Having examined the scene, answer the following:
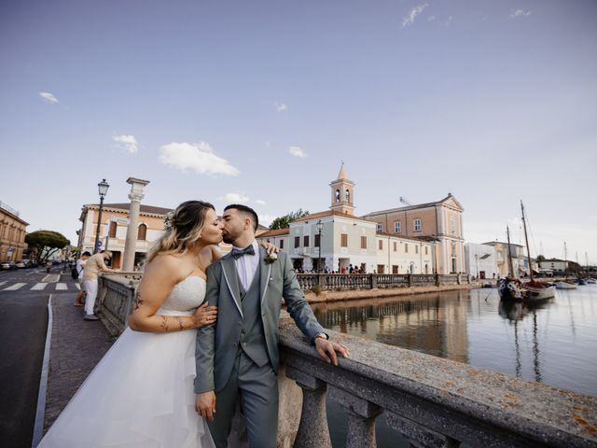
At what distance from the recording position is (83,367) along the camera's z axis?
3889 mm

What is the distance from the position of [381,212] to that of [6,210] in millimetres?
56930

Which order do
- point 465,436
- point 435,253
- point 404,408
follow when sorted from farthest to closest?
point 435,253 > point 404,408 > point 465,436

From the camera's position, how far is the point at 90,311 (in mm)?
6969

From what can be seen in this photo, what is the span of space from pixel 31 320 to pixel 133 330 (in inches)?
321

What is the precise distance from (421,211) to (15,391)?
4620cm

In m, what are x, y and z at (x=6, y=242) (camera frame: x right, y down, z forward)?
(-42.92, 2.68, 41.19)

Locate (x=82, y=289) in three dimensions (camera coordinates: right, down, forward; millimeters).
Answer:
(-6508, 1982, 8430)

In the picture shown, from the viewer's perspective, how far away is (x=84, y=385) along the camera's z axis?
5.81 ft

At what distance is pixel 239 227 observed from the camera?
223 cm

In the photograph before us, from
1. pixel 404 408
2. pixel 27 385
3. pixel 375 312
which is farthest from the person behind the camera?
pixel 375 312

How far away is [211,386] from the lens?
1648 millimetres

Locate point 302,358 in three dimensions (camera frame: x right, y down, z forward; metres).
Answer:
(0.03, 0.87, 1.80)

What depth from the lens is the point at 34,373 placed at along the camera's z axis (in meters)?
4.02

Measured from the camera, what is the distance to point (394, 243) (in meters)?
36.2

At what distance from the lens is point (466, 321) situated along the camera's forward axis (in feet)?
48.5

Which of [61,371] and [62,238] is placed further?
[62,238]

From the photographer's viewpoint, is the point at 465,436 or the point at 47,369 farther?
the point at 47,369

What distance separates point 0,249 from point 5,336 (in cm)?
4792

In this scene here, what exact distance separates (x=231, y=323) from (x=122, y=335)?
86cm

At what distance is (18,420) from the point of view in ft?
9.37

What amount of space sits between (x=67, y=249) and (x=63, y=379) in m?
88.4

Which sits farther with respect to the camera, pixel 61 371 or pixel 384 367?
pixel 61 371
